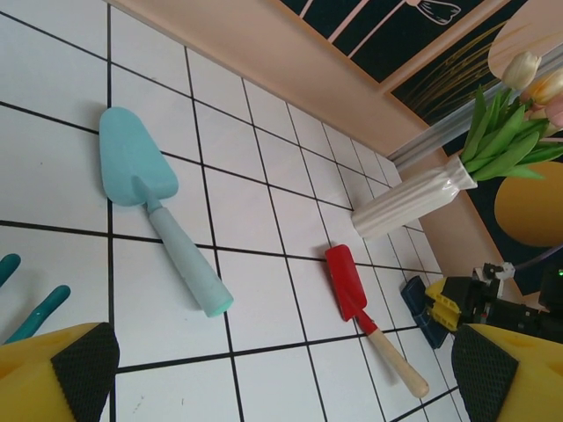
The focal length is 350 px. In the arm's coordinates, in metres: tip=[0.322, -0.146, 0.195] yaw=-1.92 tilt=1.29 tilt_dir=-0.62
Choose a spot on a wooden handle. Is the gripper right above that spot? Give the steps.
Wooden handle: pixel (415, 382)
Where the gripper would land: below the image
Error right in the image ≈ 0.347 m
Error up in the image ≈ 0.083 m
Image right, in the arm's axes = (cos(yaw), sin(yaw)) = (cos(-1.92), sin(-1.92)) = (-0.342, -0.940)
Image up, in the arm's axes = (-sin(yaw), cos(yaw)) = (0.940, -0.342)
Move = error right * image right + error up * image up = 0.347 * (-0.342, -0.940) + 0.083 * (0.940, -0.342) = (-0.041, -0.355) m
New position = tip + move = (0.322, -0.146) + (-0.041, -0.355) = (0.281, -0.501) m
Distance to move = sqrt((-0.041)^2 + (-0.355)^2) = 0.357 m
Lined up (within 0.02 m)? 0.357 >= 0.02, so no
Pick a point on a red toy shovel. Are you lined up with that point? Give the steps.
Red toy shovel: pixel (350, 296)
Where the gripper would land: below the image
Error right in the image ≈ 0.279 m
Error up in the image ≈ 0.180 m
Image right, in the arm's axes = (cos(yaw), sin(yaw)) = (cos(-1.92), sin(-1.92)) = (-0.342, -0.940)
Image up, in the arm's axes = (-sin(yaw), cos(yaw)) = (0.940, -0.342)
Move = error right * image right + error up * image up = 0.279 * (-0.342, -0.940) + 0.180 * (0.940, -0.342) = (0.074, -0.324) m
New position = tip + move = (0.322, -0.146) + (0.074, -0.324) = (0.396, -0.470) m
Distance to move = sqrt(0.074^2 + (-0.324)^2) = 0.332 m
Lined up (within 0.02 m)? 0.332 >= 0.02, so no
